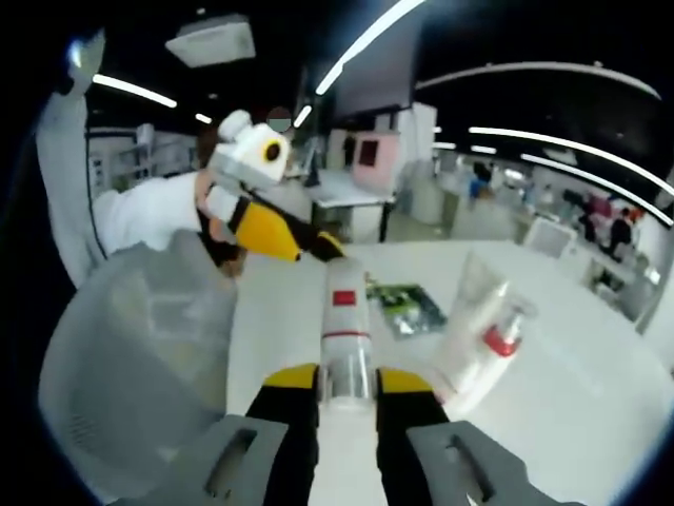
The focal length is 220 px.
1. How far into the scene is the point at <215, 293>, counting from the camera? (in mm) Leave out the unit.
338
2. How far into the scene is the red label at <344, 298>, counting from the camera? (in mm) Leave out the unit.
138
3. How far into the scene is the point at <339, 288>, counting from the camera? (in mm) Leave out the unit.
147
